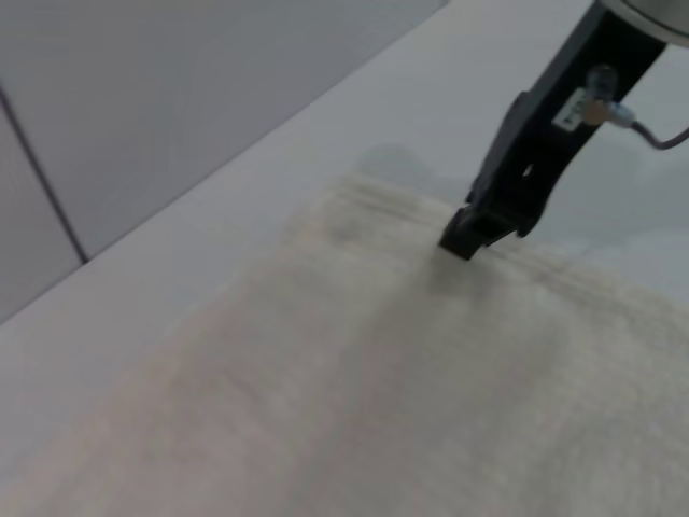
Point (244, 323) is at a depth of 34 cm.
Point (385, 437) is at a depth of 28 cm.
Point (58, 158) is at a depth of 35 cm.
